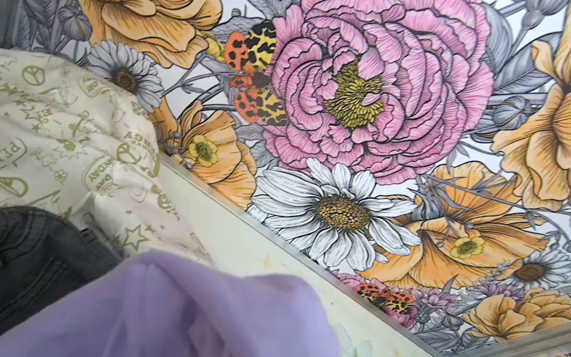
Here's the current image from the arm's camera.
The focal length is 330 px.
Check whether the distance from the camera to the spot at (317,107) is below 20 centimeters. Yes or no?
no
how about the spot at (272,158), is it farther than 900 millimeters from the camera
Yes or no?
no
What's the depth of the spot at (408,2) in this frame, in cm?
43.3 centimeters
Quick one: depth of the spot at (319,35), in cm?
47.0 centimeters
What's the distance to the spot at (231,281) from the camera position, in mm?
86 millimeters
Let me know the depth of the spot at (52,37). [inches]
20.9 inches
